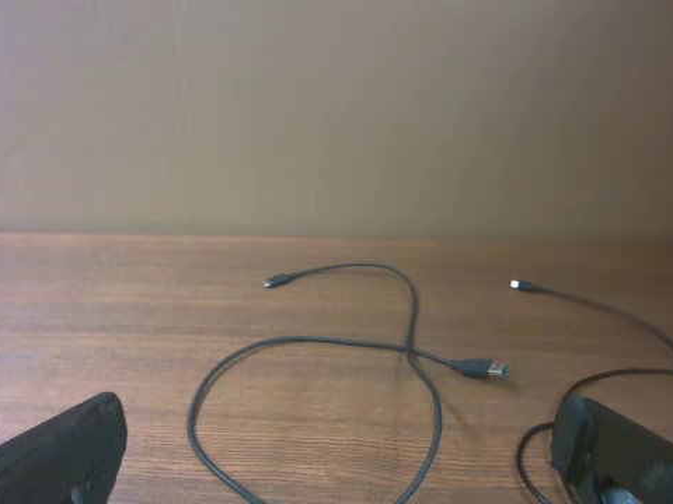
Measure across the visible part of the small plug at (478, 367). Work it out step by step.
Physical size ≈ 4.3 cm
Opposite edges: (456, 367), (508, 369)
Size in pixels = √((508 - 456)² + (369 - 367)²) = 52 px
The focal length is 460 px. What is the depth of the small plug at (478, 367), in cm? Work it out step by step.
Distance from the camera = focal length × physical size / size in pixels = 460 × 4.3 / 52 = 38.0 cm
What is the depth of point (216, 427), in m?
0.33
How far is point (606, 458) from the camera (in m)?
0.08
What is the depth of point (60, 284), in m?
0.52
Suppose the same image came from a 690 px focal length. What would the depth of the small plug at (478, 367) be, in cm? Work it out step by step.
Distance from the camera = focal length × physical size / size in pixels = 690 × 4.3 / 52 = 57.1 cm
